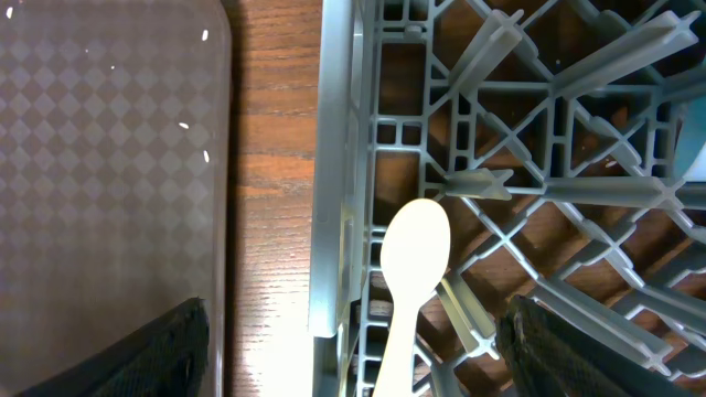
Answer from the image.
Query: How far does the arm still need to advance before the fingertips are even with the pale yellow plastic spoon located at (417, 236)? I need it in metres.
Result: The pale yellow plastic spoon located at (417, 236) is 0.077 m ahead.
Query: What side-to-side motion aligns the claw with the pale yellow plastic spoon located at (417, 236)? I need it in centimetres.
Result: From here, 3.2 cm to the right.
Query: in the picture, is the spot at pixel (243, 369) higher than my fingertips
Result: No.
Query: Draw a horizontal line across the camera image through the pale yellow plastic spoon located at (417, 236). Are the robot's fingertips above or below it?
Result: The robot's fingertips appear below the pale yellow plastic spoon located at (417, 236) in the camera image.
